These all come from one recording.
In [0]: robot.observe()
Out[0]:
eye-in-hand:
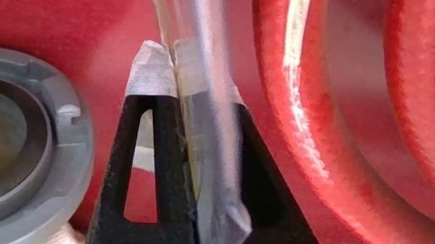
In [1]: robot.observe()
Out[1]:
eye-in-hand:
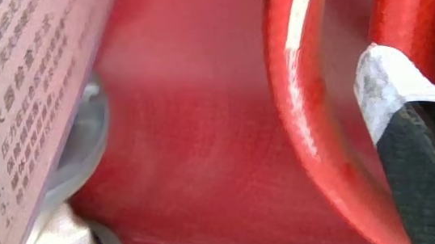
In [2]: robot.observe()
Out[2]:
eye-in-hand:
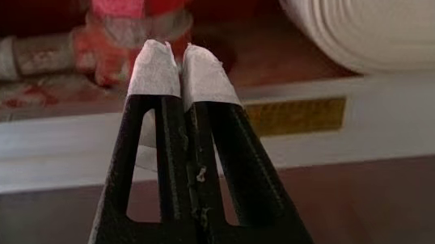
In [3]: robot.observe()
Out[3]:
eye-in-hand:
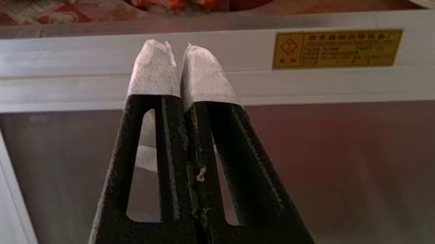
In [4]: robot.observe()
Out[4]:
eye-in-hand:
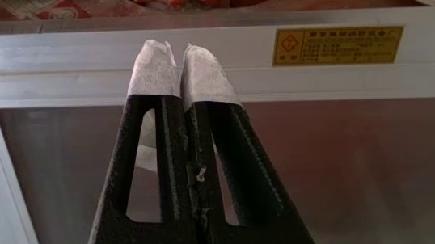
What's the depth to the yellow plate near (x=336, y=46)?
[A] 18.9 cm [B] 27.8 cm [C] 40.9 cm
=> C
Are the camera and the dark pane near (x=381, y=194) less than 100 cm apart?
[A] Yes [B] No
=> A
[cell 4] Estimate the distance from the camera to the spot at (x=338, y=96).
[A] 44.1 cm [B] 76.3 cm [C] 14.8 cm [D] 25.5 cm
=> A
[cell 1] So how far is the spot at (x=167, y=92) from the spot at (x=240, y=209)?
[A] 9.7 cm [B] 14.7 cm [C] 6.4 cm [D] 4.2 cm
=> B
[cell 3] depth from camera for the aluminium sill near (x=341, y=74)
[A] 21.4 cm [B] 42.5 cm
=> B
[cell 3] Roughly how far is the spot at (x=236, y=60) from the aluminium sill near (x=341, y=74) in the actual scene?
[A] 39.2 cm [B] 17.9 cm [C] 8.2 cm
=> C
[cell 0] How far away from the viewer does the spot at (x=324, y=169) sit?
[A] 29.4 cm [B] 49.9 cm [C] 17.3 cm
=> C
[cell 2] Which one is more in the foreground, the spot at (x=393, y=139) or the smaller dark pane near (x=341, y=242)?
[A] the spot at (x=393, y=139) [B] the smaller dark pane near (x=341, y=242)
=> A
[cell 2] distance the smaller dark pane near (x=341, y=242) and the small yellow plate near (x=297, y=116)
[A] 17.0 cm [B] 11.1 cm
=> A
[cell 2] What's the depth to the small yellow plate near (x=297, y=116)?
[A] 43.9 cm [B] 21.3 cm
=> A
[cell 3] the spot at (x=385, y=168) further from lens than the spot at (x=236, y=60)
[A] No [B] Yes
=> B
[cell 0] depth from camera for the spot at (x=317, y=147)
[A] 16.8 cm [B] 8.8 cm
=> A
